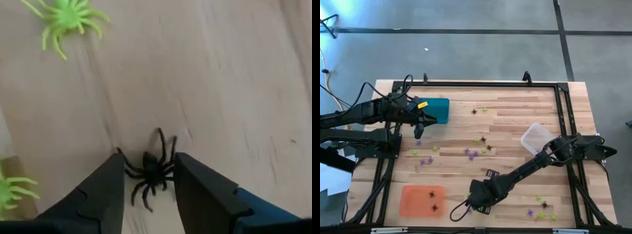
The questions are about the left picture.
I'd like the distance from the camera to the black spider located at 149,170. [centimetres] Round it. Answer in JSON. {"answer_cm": 11}
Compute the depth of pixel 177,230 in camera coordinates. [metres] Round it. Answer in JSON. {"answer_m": 0.12}
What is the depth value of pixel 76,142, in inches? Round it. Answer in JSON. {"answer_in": 4}
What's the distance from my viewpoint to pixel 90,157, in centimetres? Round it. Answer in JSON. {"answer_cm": 11}
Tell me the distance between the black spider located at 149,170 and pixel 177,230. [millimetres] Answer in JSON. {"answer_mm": 30}
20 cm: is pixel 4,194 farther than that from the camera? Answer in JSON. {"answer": false}
